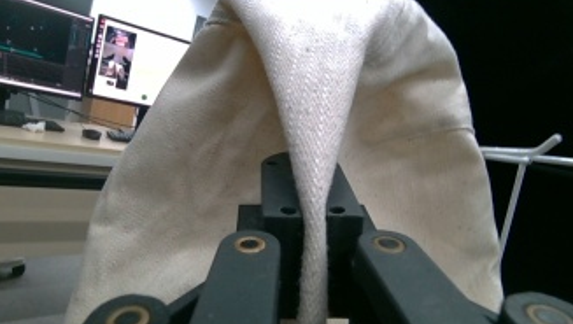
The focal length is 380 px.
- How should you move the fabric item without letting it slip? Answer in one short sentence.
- Keep a firm pinch on the fold and move it slowly so it doesn't slip or snag.
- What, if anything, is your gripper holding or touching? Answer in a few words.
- A fold of cream-coloured fabric
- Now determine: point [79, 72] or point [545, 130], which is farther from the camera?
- point [79, 72]
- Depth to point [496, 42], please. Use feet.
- around 4.0ft
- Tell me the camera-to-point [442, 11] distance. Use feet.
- around 4.5ft
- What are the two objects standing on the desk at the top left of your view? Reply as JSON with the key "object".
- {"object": "computer monitors"}
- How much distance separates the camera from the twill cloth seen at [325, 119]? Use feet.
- around 0.3ft
